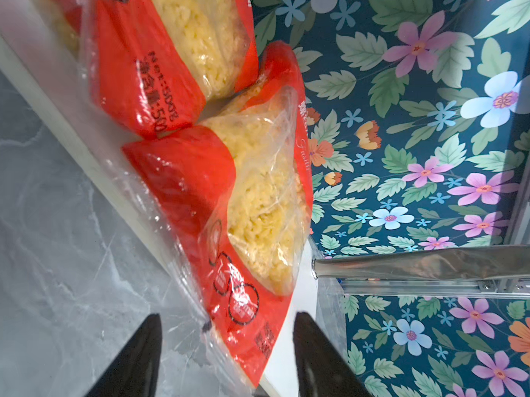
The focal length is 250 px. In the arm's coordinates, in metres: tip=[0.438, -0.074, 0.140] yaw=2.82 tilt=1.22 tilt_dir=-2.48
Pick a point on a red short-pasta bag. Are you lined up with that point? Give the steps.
Red short-pasta bag: pixel (259, 205)
Where the gripper would land if lowered vertically: (57, 323)
Gap right in the image ≈ 0.057 m
Gap up in the image ≈ 0.066 m
Image right, in the arm's axes = (cos(yaw), sin(yaw)) = (cos(2.82), sin(2.82)) = (-0.949, 0.316)
Image up, in the arm's axes = (-sin(yaw), cos(yaw)) = (-0.316, -0.949)
Move = gap right × image right + gap up × image up = 0.057 × (-0.949, 0.316) + 0.066 × (-0.316, -0.949) = (-0.075, -0.045) m
Target = tip + move = (0.438, -0.074) + (-0.075, -0.045) = (0.363, -0.119) m
Distance to move = √((-0.075)² + (-0.045)²) = 0.087 m
Lined up (within 0.02 m)? 0.087 ≥ 0.02, so no
